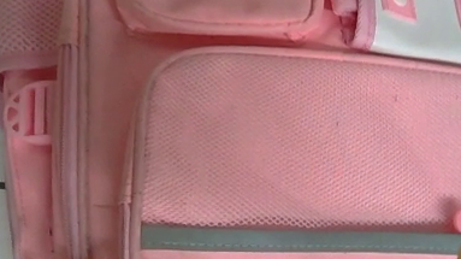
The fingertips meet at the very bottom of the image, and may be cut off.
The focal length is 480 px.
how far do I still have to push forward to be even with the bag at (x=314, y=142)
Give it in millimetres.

Around 123 millimetres forward.

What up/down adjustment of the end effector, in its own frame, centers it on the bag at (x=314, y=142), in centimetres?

Shift 5.4 centimetres down.

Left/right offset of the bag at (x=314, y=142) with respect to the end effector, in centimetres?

It's 4.5 centimetres right.

